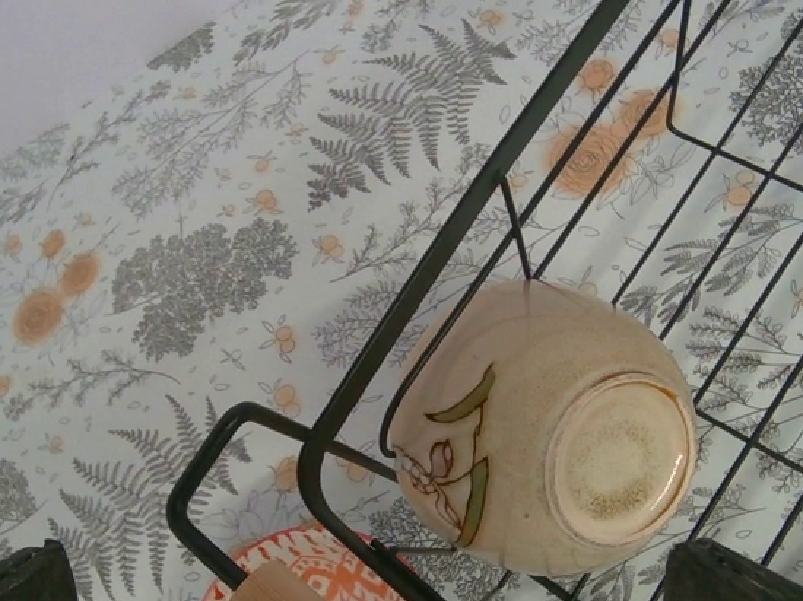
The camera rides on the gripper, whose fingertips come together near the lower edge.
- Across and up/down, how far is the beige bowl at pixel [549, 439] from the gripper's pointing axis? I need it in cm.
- 5.8 cm to the right, then 3.7 cm down
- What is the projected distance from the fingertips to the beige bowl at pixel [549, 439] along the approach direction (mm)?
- 95 mm
